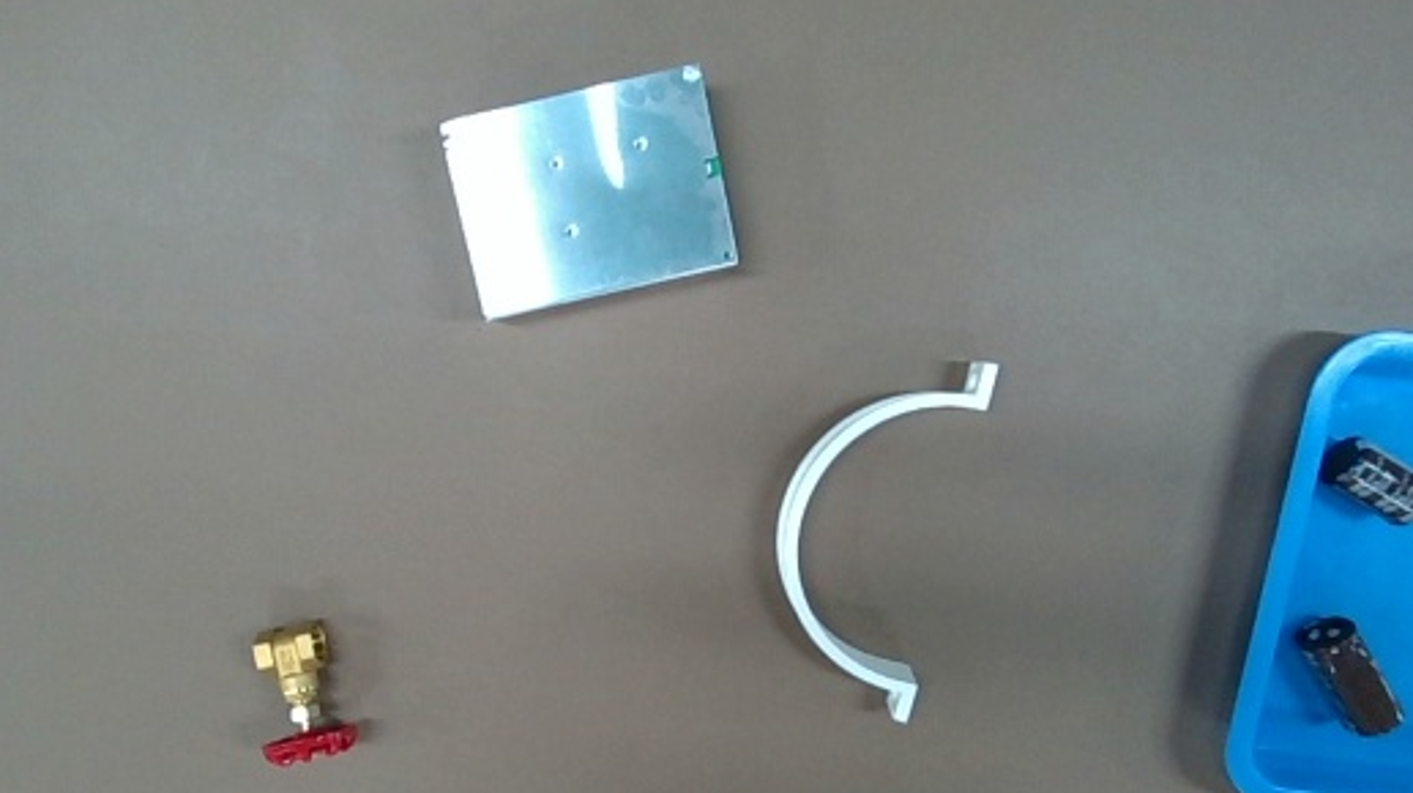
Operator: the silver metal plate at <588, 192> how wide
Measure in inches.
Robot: About 5.1in.
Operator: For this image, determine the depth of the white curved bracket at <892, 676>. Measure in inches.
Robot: Looks like 22.7in.
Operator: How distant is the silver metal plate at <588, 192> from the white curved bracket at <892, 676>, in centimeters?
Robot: Roughly 30.3cm.
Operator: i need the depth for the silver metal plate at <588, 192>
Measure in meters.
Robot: It's about 0.524m away.
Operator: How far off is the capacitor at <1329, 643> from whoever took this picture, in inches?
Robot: Approximately 22.5in.
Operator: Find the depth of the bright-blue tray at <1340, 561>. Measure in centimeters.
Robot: Its depth is about 58.3cm.
